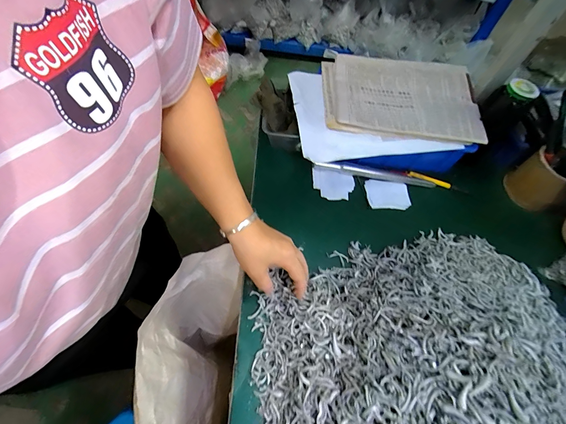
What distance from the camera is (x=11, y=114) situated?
0.149 metres

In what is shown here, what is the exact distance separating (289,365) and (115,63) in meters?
0.375

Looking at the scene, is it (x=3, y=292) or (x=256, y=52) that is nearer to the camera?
(x=3, y=292)

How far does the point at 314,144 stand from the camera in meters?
0.497

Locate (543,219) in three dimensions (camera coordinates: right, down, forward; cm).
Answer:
(48.2, 1.3, 53.2)

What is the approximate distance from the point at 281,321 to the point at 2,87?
14.39 inches

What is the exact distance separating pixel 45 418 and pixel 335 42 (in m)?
2.424

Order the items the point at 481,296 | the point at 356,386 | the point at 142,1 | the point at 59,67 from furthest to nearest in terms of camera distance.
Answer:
the point at 481,296, the point at 356,386, the point at 142,1, the point at 59,67

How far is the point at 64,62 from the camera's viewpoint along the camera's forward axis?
0.148 meters

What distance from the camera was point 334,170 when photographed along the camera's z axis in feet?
1.846

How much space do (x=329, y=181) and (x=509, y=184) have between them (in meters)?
0.366

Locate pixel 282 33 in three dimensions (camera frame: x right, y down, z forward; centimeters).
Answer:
(-0.2, -122.6, 197.5)

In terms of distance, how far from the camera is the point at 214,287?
1.874ft

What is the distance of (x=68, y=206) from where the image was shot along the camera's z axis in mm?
190

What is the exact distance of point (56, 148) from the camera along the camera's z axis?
0.168 metres

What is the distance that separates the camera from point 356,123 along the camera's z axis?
498mm

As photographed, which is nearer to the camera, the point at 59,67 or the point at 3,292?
the point at 59,67

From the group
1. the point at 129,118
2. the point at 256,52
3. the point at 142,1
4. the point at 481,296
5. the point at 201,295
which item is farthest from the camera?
the point at 256,52

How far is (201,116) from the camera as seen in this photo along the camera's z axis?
0.320 meters

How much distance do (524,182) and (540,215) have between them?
0.069 meters

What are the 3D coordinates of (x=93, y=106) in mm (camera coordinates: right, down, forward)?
(-113, -63, 172)

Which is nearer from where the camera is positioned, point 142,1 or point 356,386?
point 142,1

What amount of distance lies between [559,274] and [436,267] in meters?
0.235
